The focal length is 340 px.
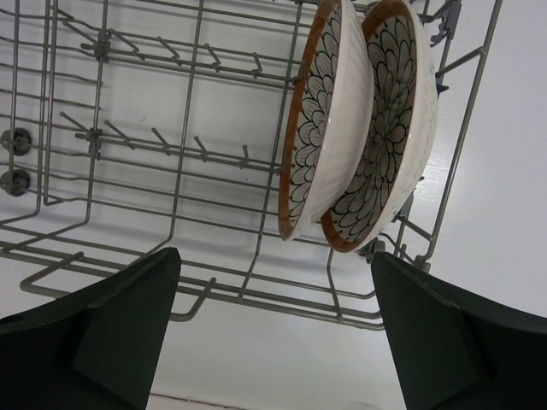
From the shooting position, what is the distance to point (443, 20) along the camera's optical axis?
13.09 inches

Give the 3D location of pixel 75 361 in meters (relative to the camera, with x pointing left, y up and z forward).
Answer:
(0.045, -0.034, 0.073)

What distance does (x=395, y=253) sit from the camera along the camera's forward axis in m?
0.357

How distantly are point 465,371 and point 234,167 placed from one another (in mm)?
370

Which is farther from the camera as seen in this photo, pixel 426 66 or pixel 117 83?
pixel 117 83

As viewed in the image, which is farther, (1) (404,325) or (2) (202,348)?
(2) (202,348)

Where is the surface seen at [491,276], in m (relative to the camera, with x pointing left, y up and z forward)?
(-0.272, -0.086, 0.428)

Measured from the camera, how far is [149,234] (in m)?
0.443

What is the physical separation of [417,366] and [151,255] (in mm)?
103

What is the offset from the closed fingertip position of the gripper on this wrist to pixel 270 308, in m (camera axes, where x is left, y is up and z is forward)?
(0.005, -0.065, 0.145)

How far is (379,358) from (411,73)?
36.8cm

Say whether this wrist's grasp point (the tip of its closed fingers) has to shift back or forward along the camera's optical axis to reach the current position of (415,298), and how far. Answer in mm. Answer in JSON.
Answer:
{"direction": "back", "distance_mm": 47}

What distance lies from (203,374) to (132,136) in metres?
0.341

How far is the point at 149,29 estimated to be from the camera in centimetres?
39.7

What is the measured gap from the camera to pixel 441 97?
1.306 ft

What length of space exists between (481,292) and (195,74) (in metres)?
0.456

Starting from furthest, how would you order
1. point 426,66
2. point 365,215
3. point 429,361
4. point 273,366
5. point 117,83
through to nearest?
point 273,366, point 117,83, point 365,215, point 426,66, point 429,361

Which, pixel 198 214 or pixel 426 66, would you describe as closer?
pixel 426 66

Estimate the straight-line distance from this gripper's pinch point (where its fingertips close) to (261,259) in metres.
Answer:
0.297

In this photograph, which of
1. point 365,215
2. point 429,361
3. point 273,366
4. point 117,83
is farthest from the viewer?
point 273,366

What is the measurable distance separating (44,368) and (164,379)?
48.4 cm

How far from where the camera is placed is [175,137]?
16.45 inches

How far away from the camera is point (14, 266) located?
0.465 metres

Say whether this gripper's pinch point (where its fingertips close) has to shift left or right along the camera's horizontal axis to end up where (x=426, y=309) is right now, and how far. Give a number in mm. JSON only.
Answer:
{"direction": "right", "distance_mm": 45}

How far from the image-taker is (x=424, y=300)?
0.096 meters

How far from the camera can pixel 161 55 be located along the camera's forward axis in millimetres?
403

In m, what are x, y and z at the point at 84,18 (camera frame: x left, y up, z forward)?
(0.233, 0.228, 0.396)
